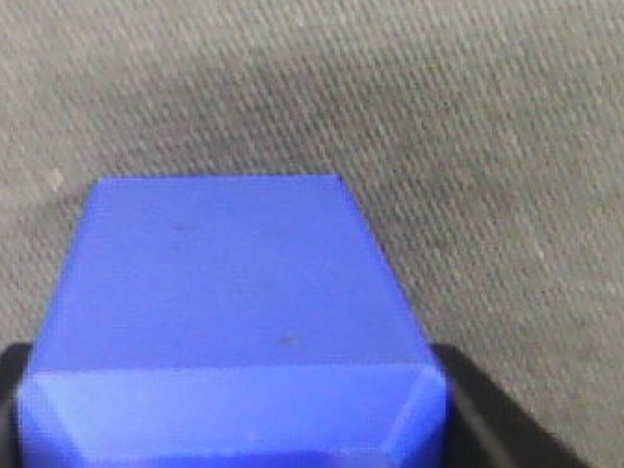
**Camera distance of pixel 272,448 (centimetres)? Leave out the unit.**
9.0

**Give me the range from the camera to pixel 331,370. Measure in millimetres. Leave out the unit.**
91

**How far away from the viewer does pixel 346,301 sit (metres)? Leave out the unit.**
0.105

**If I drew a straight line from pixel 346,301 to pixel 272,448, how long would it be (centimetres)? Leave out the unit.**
2.2

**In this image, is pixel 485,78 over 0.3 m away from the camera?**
no

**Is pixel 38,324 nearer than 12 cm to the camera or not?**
no

